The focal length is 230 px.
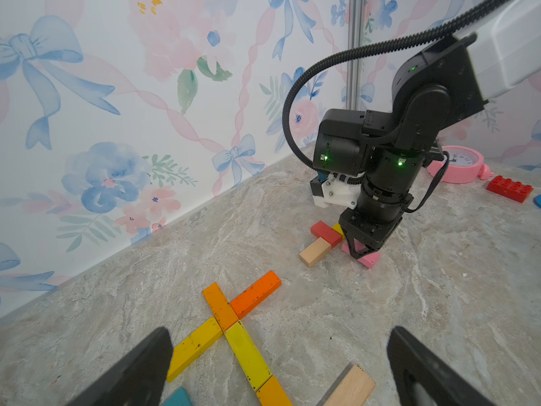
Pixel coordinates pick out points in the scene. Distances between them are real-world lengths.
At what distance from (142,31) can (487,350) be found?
736 millimetres

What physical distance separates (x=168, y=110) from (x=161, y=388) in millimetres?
543

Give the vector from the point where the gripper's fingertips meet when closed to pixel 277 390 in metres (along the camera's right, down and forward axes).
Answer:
(0.004, 0.165, 0.183)

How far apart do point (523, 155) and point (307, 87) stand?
1.951ft

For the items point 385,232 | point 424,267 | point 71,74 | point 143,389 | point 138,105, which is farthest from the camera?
point 138,105

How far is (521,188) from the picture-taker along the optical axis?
17.30 inches

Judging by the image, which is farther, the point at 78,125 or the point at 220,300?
the point at 78,125

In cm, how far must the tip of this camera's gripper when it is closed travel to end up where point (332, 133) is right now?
22.3

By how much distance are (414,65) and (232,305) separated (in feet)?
1.247

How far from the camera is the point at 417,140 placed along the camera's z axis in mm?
218

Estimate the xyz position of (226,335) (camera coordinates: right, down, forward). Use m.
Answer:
(-0.065, 0.185, 0.341)

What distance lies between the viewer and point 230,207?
599 mm

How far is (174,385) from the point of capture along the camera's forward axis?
31.8cm

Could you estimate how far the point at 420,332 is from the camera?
307 mm

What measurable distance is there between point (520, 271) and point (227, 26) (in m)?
0.718

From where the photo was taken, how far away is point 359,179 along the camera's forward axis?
323 mm

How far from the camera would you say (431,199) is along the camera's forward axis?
49.3 cm

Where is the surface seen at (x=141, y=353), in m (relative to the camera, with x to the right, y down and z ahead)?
(-0.043, 0.047, 0.078)

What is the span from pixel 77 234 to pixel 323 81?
30.69 inches

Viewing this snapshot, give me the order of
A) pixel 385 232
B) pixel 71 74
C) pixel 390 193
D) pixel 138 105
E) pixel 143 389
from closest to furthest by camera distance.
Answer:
pixel 143 389, pixel 390 193, pixel 385 232, pixel 71 74, pixel 138 105

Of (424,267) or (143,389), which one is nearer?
(143,389)

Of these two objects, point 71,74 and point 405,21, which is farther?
point 405,21

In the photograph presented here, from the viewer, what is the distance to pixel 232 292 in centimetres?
41.1

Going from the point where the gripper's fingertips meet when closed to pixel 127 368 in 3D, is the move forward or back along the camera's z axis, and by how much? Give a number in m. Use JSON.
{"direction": "back", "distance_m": 0.023}

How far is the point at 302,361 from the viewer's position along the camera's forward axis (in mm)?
309

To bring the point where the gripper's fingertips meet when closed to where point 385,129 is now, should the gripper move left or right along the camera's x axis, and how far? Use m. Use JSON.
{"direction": "right", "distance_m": 0.120}

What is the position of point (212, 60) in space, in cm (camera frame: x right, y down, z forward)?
(-13.4, -31.0, 54.0)
